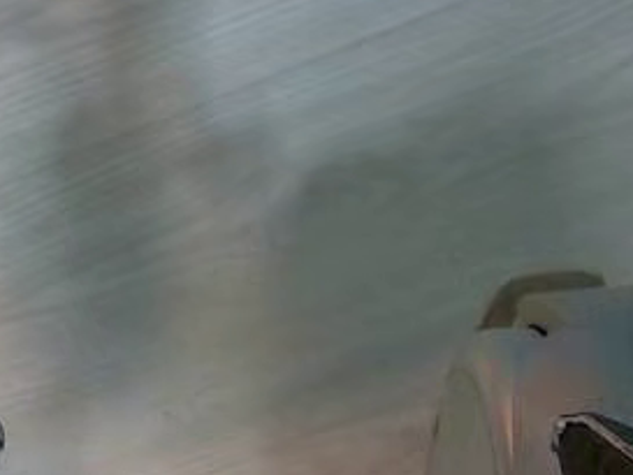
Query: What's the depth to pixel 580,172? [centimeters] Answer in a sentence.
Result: The camera sees pixel 580,172 at a depth of 48.6 cm.
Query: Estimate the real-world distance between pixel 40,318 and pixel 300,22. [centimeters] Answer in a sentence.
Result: The vector from pixel 40,318 to pixel 300,22 has a length of 20.0 cm.
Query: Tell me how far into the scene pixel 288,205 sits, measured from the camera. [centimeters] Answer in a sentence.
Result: From where the picture was taken, pixel 288,205 is about 48.4 cm away.
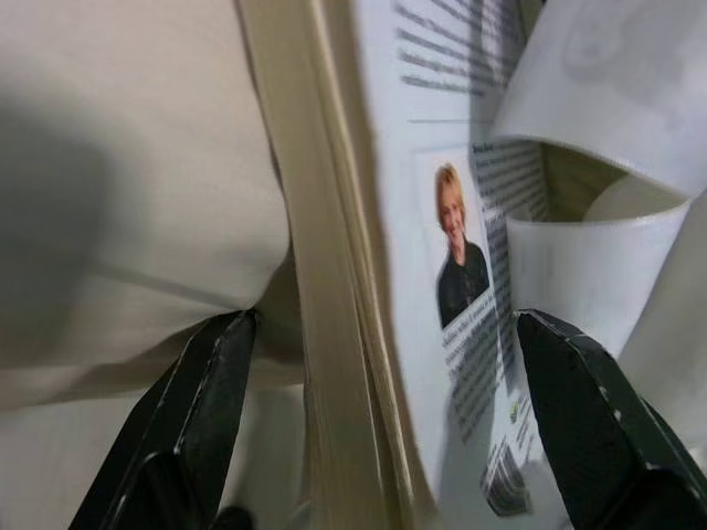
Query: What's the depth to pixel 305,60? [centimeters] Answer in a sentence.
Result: The camera sees pixel 305,60 at a depth of 7.2 cm.
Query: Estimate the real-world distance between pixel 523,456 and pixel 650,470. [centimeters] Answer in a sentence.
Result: The vector from pixel 523,456 to pixel 650,470 has a length of 6.4 cm.
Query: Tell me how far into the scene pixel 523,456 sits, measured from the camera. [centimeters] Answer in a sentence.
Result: From where the picture was taken, pixel 523,456 is about 12.4 cm away.
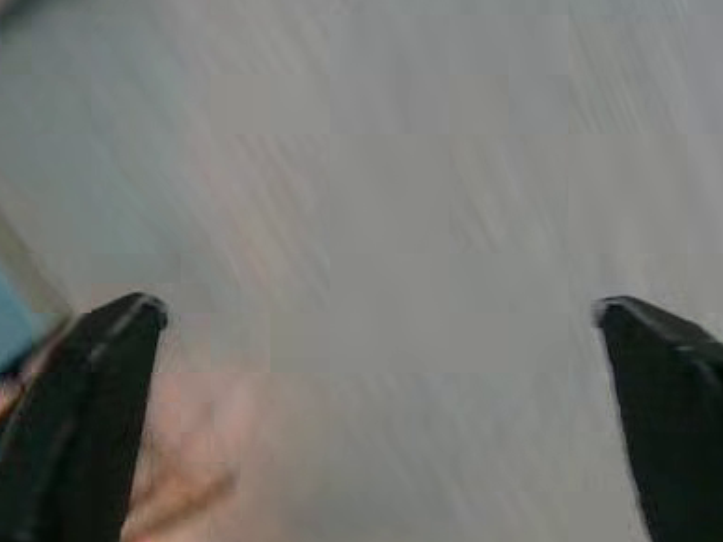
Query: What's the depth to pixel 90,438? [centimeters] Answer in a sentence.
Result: The camera sees pixel 90,438 at a depth of 8.0 cm.
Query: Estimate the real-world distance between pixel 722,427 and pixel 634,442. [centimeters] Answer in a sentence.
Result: The vector from pixel 722,427 to pixel 634,442 has a length of 2.5 cm.
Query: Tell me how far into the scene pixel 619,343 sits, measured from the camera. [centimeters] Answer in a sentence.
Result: From where the picture was taken, pixel 619,343 is about 11.2 cm away.
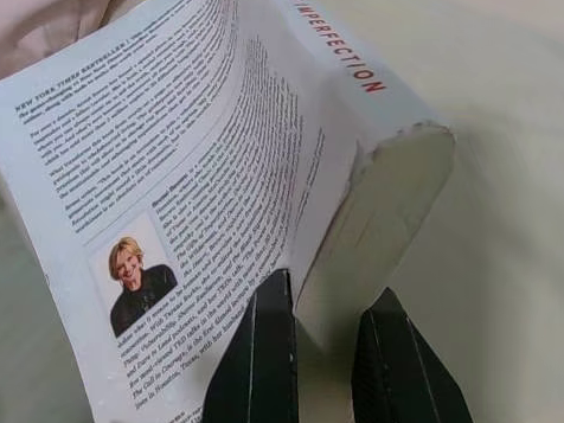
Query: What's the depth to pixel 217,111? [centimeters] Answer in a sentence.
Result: The camera sees pixel 217,111 at a depth of 15.6 cm.
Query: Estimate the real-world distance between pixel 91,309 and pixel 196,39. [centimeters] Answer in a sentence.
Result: The vector from pixel 91,309 to pixel 196,39 has a length of 10.2 cm.
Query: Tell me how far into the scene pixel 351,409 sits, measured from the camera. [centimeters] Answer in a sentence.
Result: From where the picture was taken, pixel 351,409 is about 9.2 cm away.
